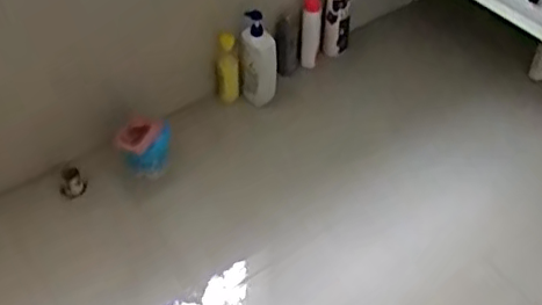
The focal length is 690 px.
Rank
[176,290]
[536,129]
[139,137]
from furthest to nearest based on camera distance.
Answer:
[176,290], [536,129], [139,137]

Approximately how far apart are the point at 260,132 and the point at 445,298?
0.741 meters

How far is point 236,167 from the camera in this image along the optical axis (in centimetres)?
204.9

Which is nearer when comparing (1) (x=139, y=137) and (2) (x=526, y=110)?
(1) (x=139, y=137)

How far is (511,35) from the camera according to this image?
2130 millimetres

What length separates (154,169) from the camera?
5.880 feet

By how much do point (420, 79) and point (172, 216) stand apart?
0.882 metres

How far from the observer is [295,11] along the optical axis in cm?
194.8

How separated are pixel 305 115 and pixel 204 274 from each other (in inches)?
25.58

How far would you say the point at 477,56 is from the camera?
7.048 feet

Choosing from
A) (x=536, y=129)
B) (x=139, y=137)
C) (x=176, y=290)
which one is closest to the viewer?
(x=139, y=137)

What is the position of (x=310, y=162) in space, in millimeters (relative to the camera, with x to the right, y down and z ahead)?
(124, 33, 2170)

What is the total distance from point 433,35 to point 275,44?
0.540 meters

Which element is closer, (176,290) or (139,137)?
(139,137)

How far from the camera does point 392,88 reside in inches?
85.81

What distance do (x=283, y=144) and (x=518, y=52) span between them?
0.773 metres

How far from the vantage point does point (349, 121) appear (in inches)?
85.49

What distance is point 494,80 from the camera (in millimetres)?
2148

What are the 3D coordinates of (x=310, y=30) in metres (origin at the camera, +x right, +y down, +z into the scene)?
(0.117, -0.363, 2.057)

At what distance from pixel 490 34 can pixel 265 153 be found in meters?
0.784

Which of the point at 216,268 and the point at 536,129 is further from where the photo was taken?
the point at 216,268

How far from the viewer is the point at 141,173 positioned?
1803mm

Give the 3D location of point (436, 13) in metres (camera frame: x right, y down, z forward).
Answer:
(0.513, -0.430, 2.137)
